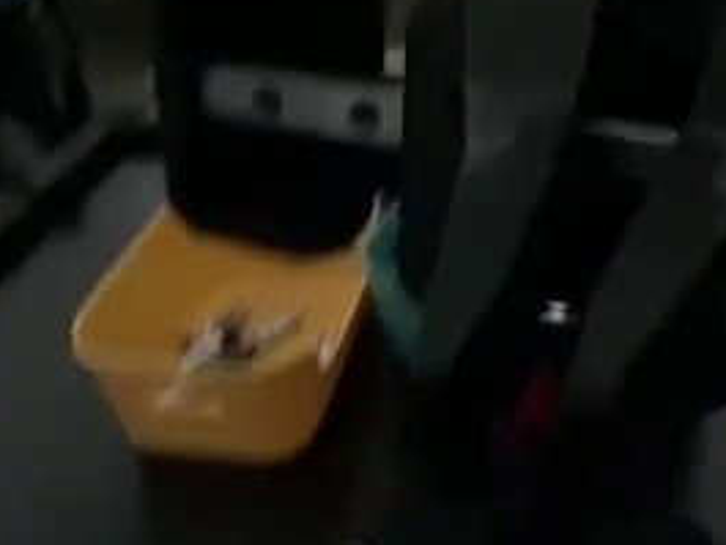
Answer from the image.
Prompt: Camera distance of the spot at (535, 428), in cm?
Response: About 9.7 cm from the camera.

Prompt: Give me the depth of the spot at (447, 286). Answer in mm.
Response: Approximately 101 mm.

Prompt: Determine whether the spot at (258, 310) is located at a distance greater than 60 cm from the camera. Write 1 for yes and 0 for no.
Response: 0

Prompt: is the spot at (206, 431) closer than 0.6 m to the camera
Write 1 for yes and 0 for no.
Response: 1

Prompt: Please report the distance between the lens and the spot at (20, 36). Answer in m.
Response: 2.265 m.

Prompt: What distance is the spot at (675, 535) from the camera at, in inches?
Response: Approximately 2.9 in.

